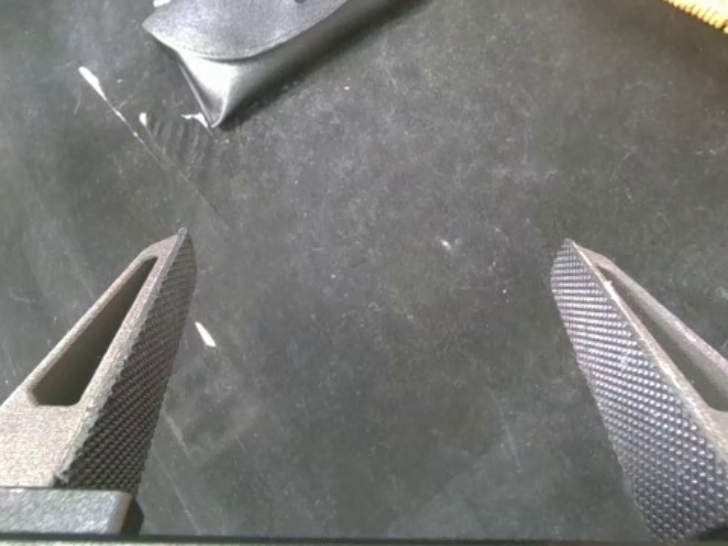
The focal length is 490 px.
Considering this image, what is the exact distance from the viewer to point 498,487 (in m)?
0.206

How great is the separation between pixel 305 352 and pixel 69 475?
0.566ft

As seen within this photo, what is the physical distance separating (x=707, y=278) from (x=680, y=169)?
46 millimetres

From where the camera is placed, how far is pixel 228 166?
0.923 ft

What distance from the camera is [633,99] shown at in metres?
0.220

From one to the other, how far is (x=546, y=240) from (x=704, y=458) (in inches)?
6.07

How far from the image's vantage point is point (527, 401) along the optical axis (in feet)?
0.688

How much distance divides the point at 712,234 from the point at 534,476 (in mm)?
119

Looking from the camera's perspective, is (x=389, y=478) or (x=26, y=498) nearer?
(x=26, y=498)

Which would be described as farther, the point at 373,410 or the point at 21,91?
the point at 21,91

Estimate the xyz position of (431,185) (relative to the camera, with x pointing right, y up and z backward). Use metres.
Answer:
(0.032, 0.042, -0.242)

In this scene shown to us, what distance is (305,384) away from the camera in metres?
0.242

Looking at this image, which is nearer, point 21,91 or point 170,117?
point 170,117

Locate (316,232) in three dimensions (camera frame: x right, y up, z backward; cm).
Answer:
(-2.5, 2.1, -25.6)

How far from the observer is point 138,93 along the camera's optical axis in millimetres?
314

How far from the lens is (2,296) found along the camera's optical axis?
0.318 meters

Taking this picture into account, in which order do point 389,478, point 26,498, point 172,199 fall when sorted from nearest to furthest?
point 26,498, point 389,478, point 172,199

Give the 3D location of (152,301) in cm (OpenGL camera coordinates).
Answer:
(-4.7, -0.6, -10.7)

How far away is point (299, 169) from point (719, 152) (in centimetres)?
18.9

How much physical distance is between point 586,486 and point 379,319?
10.9 centimetres

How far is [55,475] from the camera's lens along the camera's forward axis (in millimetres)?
72

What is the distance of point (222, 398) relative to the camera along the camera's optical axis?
0.254 meters

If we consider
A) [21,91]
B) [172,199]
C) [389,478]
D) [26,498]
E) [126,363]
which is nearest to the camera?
[26,498]
